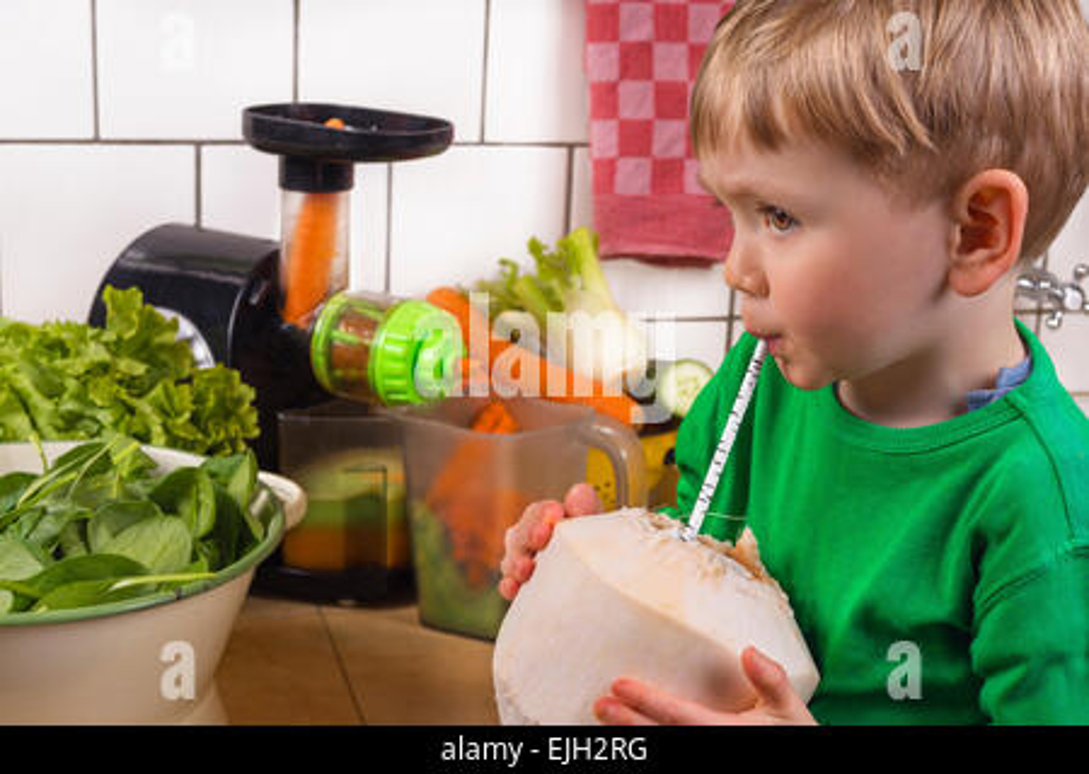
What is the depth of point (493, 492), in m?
1.008
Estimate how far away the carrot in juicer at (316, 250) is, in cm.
101.4
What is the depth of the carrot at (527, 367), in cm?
107.6
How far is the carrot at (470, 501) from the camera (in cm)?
100.5
